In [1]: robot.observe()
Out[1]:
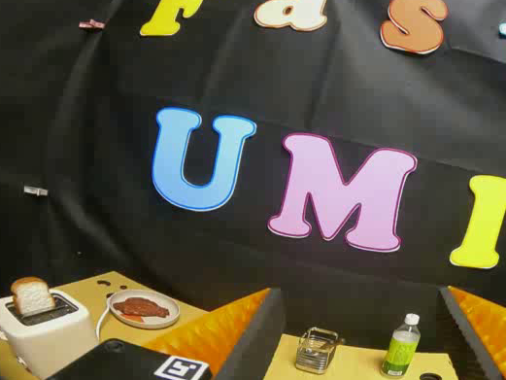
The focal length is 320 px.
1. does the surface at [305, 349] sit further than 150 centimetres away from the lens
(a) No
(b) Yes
(a) No
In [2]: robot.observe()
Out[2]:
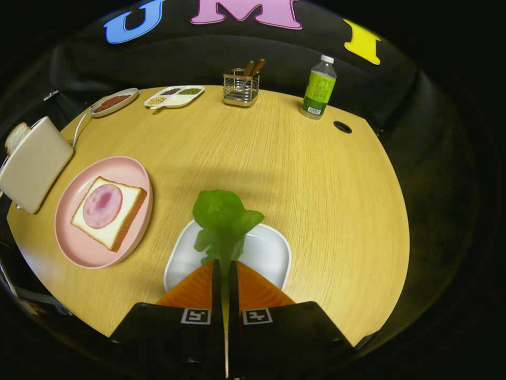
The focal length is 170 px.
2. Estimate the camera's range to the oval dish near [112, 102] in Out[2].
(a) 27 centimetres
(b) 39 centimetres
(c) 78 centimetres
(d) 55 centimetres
(b) 39 centimetres
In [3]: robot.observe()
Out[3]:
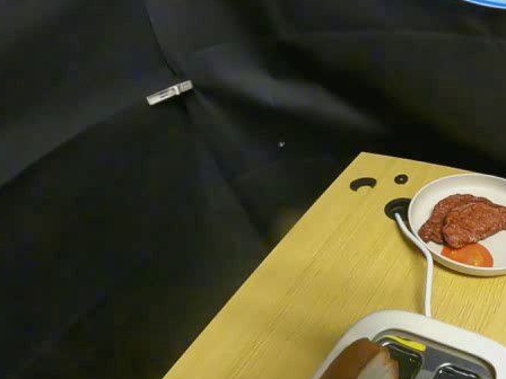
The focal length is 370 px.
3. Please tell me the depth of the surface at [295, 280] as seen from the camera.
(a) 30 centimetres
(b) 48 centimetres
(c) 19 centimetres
(b) 48 centimetres
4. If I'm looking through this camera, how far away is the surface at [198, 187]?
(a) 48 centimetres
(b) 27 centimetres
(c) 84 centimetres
(c) 84 centimetres
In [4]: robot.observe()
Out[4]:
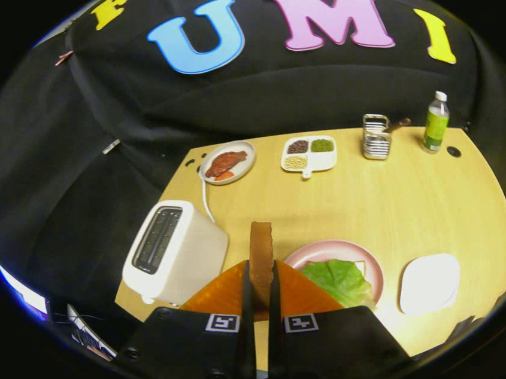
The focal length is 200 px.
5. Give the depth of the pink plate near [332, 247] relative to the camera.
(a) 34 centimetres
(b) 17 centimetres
(a) 34 centimetres
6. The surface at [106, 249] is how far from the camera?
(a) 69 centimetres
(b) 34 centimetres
(a) 69 centimetres
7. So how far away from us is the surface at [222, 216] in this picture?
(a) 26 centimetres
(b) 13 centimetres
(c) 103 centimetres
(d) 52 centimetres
(d) 52 centimetres
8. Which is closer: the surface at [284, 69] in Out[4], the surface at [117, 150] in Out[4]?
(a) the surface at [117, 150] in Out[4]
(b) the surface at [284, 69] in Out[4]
(b) the surface at [284, 69] in Out[4]
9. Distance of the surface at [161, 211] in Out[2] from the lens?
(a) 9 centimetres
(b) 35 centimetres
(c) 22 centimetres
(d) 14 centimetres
(c) 22 centimetres
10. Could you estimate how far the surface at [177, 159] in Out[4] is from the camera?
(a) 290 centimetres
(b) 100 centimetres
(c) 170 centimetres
(b) 100 centimetres
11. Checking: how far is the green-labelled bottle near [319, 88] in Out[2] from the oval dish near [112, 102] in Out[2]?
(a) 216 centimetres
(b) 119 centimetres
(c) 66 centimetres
(c) 66 centimetres
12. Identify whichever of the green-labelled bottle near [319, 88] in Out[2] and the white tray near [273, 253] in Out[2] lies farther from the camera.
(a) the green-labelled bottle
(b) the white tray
(a) the green-labelled bottle
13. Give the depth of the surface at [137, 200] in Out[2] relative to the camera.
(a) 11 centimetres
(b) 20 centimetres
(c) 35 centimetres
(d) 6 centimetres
(b) 20 centimetres
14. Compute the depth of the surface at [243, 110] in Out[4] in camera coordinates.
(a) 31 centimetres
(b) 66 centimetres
(b) 66 centimetres
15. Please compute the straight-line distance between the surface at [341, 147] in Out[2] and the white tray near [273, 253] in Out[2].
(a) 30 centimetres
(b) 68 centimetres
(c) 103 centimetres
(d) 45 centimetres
(a) 30 centimetres
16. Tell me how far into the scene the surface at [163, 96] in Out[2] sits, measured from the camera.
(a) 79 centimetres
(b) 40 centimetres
(b) 40 centimetres
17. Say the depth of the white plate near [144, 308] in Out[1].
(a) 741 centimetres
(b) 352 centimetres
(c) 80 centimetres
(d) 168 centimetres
(c) 80 centimetres
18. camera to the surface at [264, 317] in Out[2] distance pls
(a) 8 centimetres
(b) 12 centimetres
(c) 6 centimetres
(c) 6 centimetres
